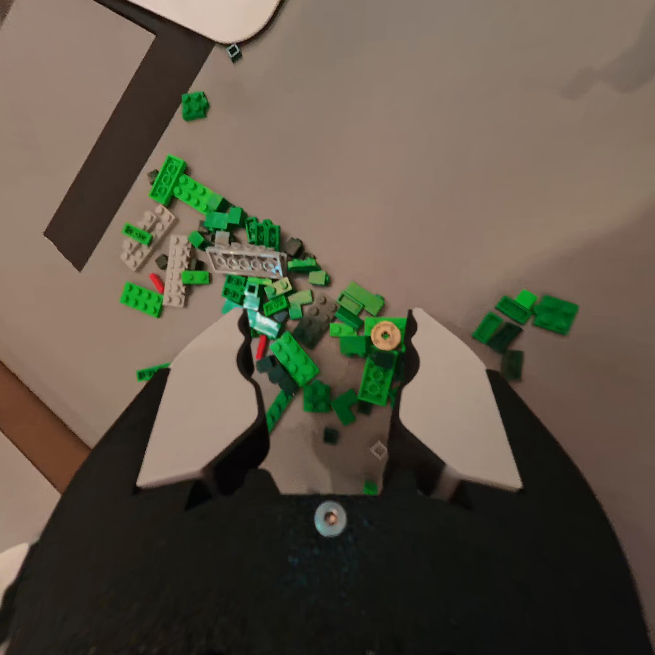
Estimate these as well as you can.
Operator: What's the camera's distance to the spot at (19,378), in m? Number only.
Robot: 0.212
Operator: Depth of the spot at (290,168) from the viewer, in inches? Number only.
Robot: 6.9
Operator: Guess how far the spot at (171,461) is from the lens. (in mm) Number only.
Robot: 62
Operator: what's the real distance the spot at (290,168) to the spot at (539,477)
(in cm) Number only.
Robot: 19.0
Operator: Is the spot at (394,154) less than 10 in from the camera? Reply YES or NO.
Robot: YES.
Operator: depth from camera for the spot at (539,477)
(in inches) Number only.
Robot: 2.4
